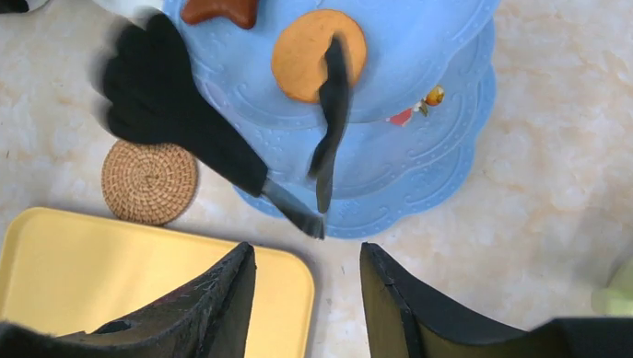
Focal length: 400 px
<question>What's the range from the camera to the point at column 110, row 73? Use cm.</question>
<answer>Around 17.5 cm</answer>
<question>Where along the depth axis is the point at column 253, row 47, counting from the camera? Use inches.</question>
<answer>Around 7.2 in</answer>
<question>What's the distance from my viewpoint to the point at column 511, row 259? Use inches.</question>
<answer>Around 13.9 in</answer>
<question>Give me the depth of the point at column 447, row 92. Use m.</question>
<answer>Around 0.265 m</answer>
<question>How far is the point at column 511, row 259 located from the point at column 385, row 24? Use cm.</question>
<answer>Around 26.9 cm</answer>
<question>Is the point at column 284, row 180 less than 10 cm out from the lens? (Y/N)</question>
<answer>N</answer>
